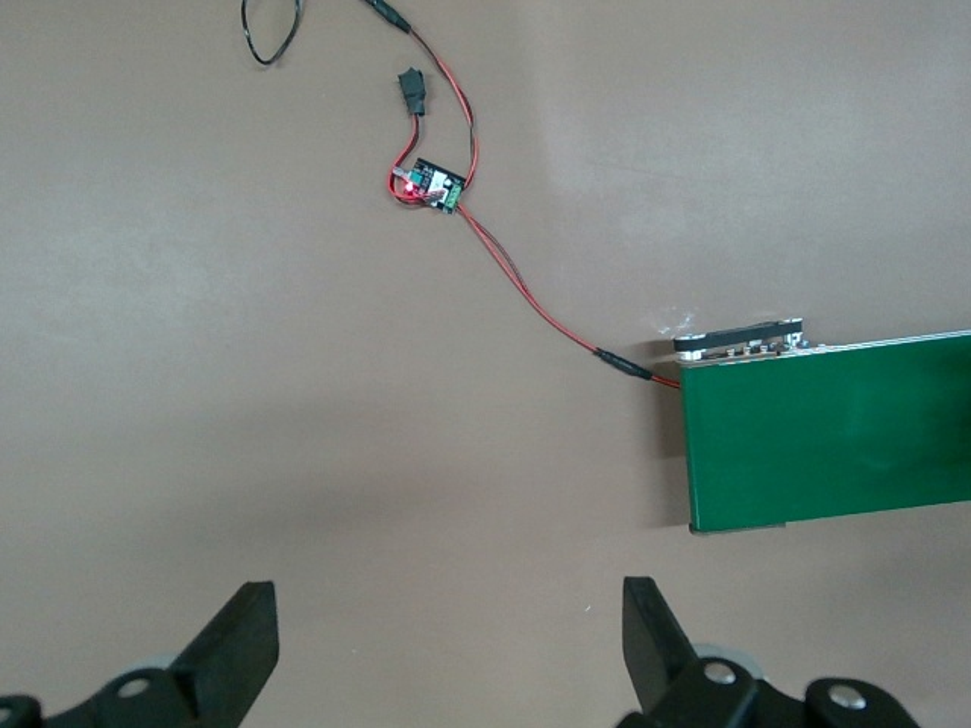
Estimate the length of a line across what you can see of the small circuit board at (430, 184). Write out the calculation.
Real span ≈ 5.1 cm
Endpoints: (408, 174), (459, 197)
Span in pixels = √((459 − 408)² + (197 − 174)²) = 56 px
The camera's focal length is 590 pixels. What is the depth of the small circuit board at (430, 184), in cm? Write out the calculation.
Distance = focal length × real span / span in pixels = 590 × 5.1 / 56 = 53.7 cm
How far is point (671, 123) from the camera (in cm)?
53.6
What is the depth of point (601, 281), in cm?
55.8
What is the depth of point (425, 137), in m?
0.542
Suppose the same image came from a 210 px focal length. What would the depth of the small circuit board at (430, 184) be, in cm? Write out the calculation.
Distance = focal length × real span / span in pixels = 210 × 5.1 / 56 = 19.1 cm
